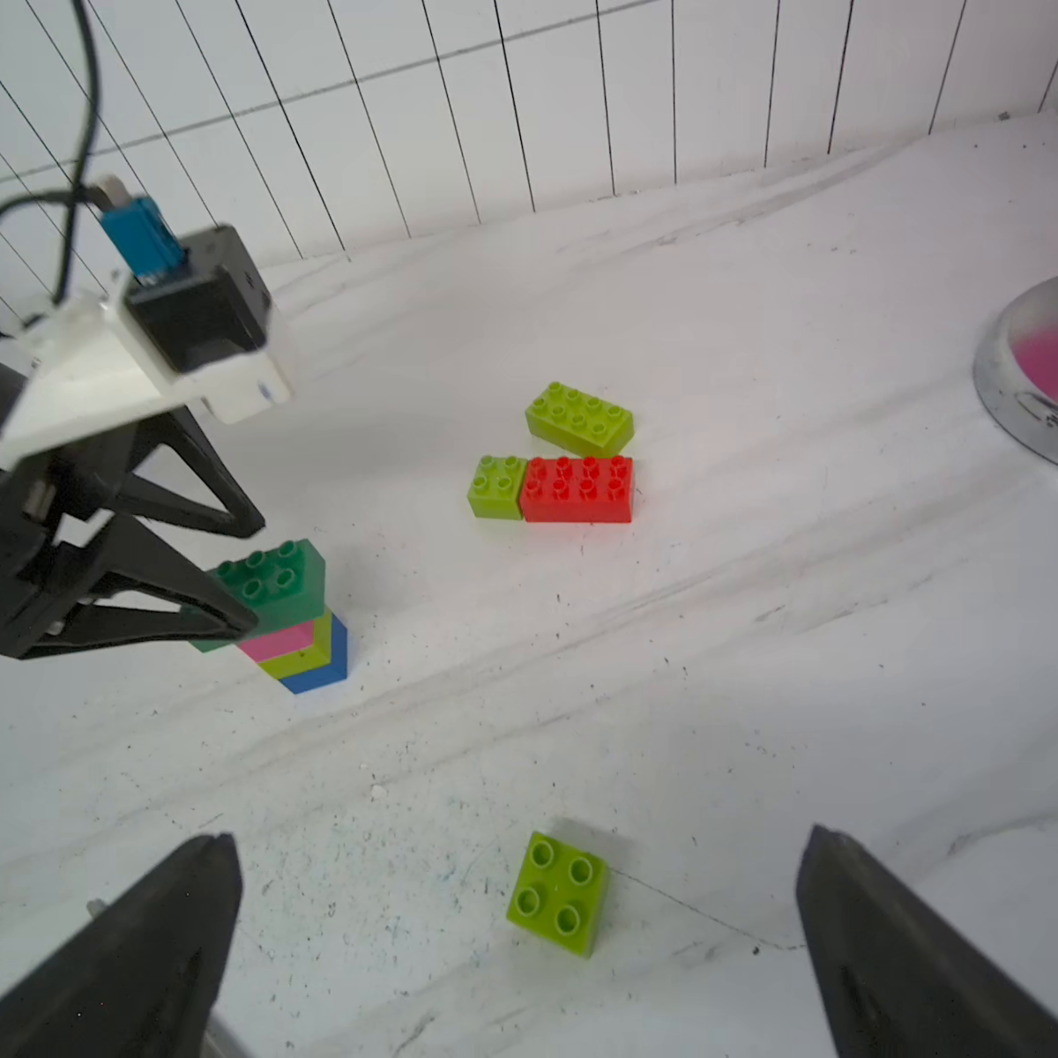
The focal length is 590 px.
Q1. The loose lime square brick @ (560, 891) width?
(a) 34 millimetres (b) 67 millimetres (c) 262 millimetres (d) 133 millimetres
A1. a

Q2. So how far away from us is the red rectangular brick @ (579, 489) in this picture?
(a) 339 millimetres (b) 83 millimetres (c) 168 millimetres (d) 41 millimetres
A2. a

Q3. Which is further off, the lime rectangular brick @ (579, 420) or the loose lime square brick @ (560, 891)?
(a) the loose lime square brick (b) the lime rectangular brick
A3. b

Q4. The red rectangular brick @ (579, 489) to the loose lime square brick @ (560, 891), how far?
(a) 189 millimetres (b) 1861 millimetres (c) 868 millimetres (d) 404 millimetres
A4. a

